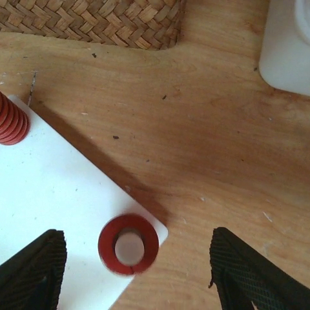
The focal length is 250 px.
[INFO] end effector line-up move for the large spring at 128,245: 0.2 inches left and 0.7 inches down
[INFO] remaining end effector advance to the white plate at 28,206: 2.7 inches
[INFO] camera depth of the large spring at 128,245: 4.6 inches
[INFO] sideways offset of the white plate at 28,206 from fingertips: 3.1 inches left
